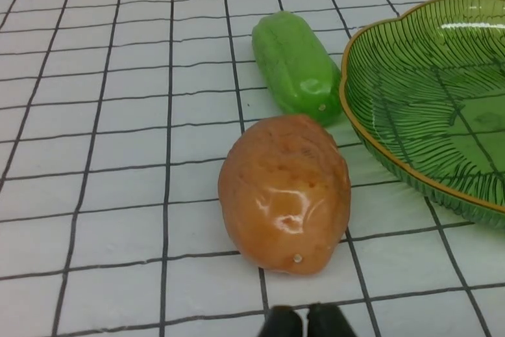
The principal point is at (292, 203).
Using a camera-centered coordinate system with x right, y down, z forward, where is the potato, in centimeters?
-0.3, -1.1, 25.5
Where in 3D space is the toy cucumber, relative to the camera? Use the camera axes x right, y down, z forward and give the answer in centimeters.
0.3, -8.6, 36.4
